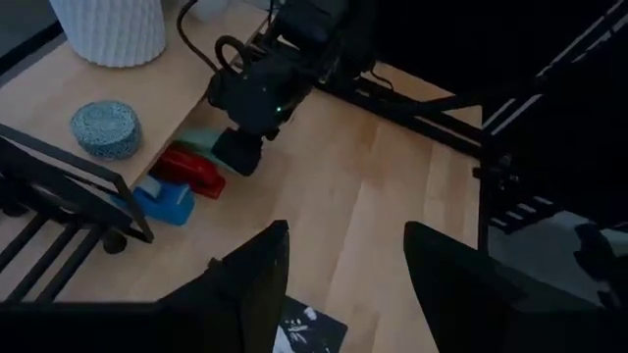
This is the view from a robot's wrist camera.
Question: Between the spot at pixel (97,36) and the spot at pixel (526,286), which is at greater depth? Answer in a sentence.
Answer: My answer is the spot at pixel (97,36).

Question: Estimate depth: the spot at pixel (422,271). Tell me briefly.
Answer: 4 inches, roughly.

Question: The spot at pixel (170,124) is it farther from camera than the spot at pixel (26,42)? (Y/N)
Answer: N

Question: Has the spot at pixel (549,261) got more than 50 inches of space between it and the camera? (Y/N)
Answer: Y

